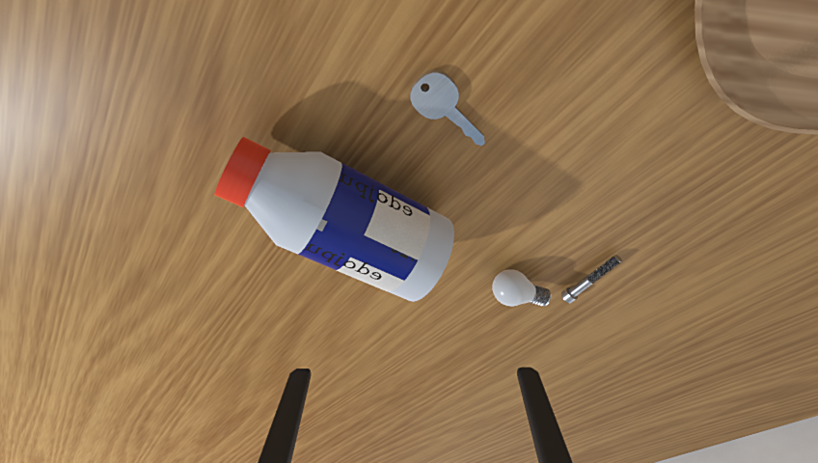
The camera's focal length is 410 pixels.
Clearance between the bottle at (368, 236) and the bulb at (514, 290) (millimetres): 56
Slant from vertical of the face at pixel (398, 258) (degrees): 62
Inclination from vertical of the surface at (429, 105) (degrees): 90
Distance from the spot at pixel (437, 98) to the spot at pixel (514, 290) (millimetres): 127
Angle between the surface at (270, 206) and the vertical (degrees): 58
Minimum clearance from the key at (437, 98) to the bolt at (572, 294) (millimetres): 117
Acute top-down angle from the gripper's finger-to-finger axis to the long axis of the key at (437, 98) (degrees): 45
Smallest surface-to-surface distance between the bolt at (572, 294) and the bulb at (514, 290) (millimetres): 15
